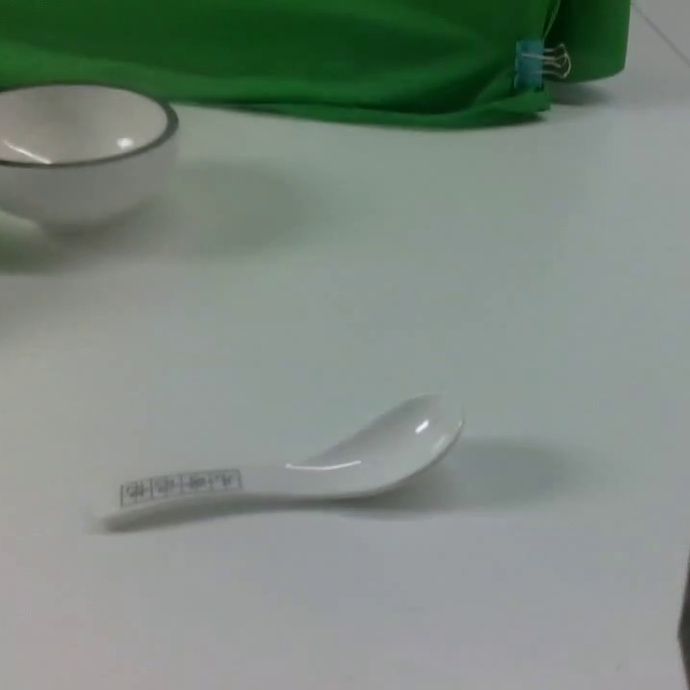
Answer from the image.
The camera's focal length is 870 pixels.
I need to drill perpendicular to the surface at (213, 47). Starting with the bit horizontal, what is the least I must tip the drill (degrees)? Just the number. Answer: 0
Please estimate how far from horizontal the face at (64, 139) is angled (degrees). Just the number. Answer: 48
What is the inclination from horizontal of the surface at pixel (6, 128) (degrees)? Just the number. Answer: 51
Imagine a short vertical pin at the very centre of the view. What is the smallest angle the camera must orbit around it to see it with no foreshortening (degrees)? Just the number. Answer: 35
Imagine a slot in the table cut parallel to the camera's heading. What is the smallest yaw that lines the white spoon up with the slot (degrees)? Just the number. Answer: 78
